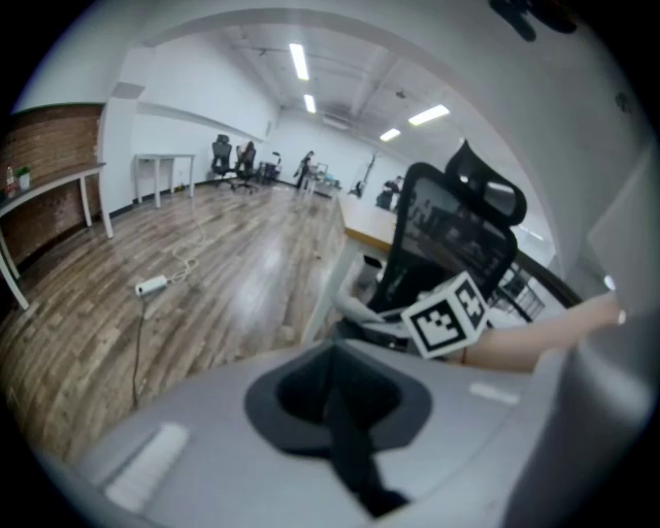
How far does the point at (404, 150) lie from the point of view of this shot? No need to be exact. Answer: 4.4m.
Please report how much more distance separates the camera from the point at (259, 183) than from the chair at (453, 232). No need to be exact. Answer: 4.0m.
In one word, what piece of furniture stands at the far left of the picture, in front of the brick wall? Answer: Table
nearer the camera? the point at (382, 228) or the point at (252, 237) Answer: The point at (382, 228).
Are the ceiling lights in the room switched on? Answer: Yes, the ceiling lights are illuminated.
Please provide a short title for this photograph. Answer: Fisheye view of an office interior
